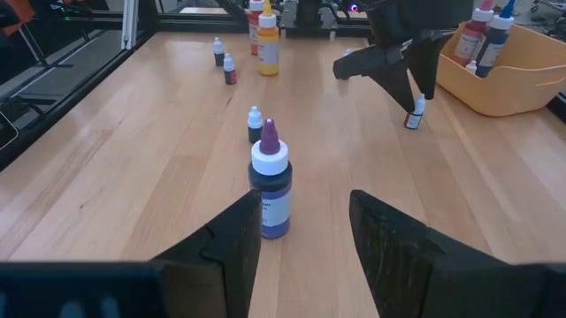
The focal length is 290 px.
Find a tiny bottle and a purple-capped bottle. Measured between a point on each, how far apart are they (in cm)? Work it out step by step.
Tiny bottle: at (413, 117), depth ≈ 36.5 cm
Purple-capped bottle: at (270, 168), depth ≈ 20.6 cm
Difference in the image plane ≈ 18.5 cm
Depth difference = 36.5 - 20.6 = 15.9 cm
Total distance = √(difference in the image plane² + depth difference²) = √(18.5² + 15.9²) = 24.4 cm
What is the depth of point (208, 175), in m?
0.316
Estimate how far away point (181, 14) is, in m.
0.675
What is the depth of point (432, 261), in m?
0.061
